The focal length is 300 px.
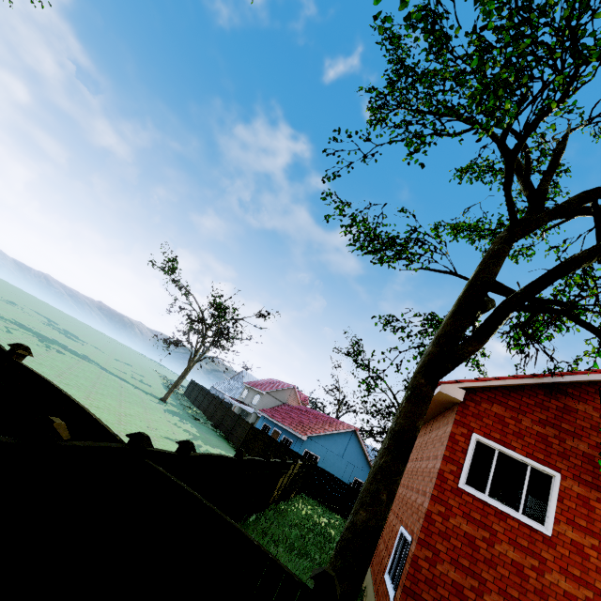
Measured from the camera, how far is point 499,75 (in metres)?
5.25

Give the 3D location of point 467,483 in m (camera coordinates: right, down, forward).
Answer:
(5.31, 5.82, 9.57)

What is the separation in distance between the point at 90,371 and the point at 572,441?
2782 cm

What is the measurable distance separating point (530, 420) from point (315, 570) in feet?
24.6

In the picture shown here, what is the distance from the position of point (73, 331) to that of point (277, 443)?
44.5 m

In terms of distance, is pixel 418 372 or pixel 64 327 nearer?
pixel 418 372

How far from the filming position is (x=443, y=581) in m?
6.77

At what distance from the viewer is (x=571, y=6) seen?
5.90 m

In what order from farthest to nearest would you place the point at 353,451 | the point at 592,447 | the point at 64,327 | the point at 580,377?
the point at 64,327 → the point at 353,451 → the point at 580,377 → the point at 592,447

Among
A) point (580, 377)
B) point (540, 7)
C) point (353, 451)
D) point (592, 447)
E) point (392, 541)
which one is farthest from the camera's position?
point (353, 451)

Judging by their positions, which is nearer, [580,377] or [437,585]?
[437,585]

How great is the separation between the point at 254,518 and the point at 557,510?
393 inches

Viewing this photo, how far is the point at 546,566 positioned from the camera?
6629 millimetres

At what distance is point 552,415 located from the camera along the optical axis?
26.1ft

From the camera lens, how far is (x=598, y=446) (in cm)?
750

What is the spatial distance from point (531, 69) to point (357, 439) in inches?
1227

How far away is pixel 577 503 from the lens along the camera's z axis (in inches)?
277

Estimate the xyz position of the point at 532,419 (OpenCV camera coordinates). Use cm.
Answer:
(618, 316, 799)

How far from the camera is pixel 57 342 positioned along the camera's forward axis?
28.1 meters

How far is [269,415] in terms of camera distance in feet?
111

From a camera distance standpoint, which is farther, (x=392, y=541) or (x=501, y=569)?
(x=392, y=541)

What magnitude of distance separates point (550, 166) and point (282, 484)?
16599 mm

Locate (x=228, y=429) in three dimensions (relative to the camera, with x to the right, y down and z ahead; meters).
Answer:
(-7.07, 12.70, 29.56)
